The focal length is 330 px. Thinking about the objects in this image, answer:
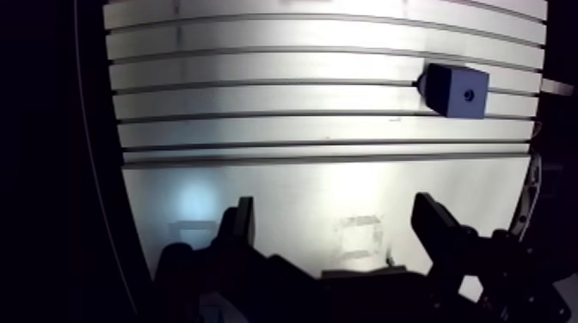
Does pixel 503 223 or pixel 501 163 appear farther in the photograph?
pixel 503 223

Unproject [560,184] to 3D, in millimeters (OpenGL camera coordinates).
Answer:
(2042, -139, -1720)

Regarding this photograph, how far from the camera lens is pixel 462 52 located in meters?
0.47

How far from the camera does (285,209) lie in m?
0.56

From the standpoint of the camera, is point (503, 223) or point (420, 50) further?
point (503, 223)

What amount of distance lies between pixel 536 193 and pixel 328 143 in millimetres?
496

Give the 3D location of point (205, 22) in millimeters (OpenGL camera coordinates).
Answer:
(-104, 208, -443)

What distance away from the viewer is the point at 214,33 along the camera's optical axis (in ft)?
1.48

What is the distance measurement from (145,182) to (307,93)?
30.5 cm

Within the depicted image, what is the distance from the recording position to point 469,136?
530 mm

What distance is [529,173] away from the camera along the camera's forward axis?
561 millimetres

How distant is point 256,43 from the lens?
0.46m

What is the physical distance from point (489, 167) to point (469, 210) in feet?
0.32

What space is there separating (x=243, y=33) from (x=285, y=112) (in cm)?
13.8

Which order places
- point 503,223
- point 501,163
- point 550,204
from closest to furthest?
1. point 501,163
2. point 503,223
3. point 550,204

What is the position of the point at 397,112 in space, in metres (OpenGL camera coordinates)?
(0.199, 0.087, -0.513)

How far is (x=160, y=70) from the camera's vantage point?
0.47 metres

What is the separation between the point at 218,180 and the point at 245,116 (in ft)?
0.37

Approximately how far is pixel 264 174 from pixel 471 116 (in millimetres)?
345

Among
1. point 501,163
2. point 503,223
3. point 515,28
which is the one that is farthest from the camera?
point 503,223

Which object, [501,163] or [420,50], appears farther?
[501,163]

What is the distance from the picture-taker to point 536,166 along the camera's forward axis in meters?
0.55

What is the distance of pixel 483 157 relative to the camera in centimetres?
54.2
